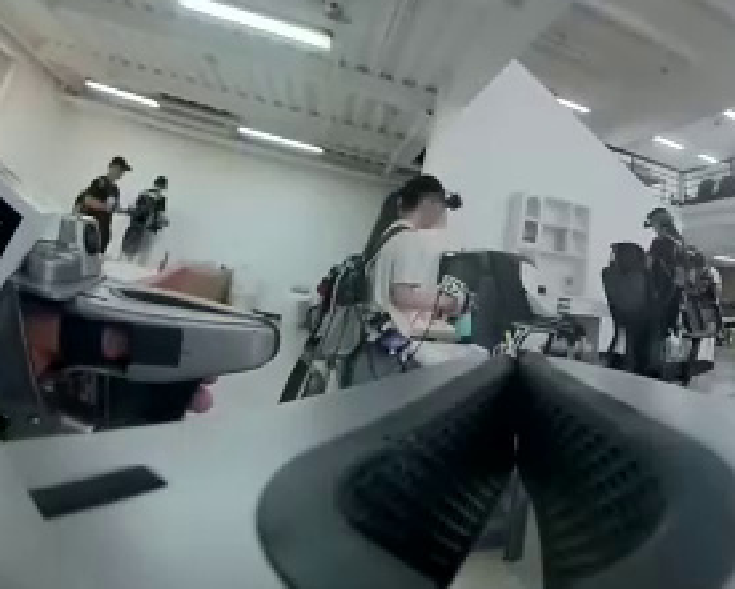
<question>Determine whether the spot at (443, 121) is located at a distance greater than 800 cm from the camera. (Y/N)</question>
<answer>N</answer>
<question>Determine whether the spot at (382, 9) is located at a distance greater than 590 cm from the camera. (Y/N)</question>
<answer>N</answer>
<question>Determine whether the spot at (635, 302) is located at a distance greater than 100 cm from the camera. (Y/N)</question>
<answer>Y</answer>
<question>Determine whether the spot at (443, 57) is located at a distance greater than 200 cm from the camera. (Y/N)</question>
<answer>Y</answer>
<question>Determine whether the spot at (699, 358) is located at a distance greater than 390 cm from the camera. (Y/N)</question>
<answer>N</answer>
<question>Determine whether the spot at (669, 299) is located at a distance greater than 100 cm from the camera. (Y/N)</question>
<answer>Y</answer>
